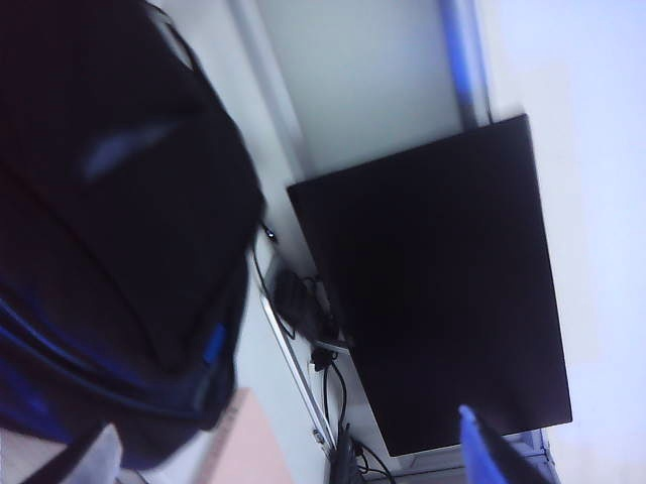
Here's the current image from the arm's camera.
Does the end effector need a leftward or rightward shift to align with the backpack at pixel x=112, y=232? Tell me briefly. -> Left, as far as I can tell.
The gripper should point straight at the book at pixel x=243, y=444. How far must it move in each in-plane direction? Answer in a sentence. -> It needs 82 millimeters to the left and 324 millimeters down.
Along the gripper's pointing direction, how far is the fingertip plane from the book at pixel x=243, y=444? Tell me briefly. -> About 243 millimeters, forward only.
